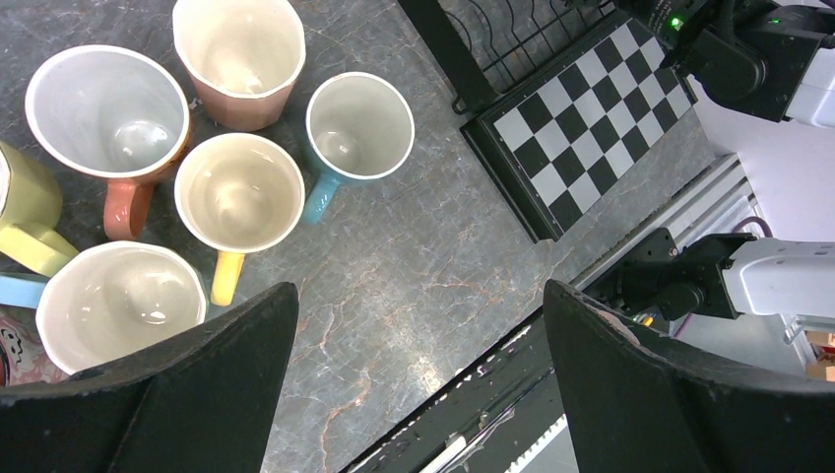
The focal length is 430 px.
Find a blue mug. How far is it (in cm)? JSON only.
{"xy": [357, 120], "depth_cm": 38.3}
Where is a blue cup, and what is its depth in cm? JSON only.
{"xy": [22, 286], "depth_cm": 23.4}
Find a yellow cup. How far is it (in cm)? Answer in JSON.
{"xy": [32, 243], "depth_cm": 23.9}
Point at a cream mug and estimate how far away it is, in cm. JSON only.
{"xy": [238, 36], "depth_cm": 33.2}
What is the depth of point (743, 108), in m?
0.310
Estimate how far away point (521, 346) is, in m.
0.478
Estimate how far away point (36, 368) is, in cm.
24.4
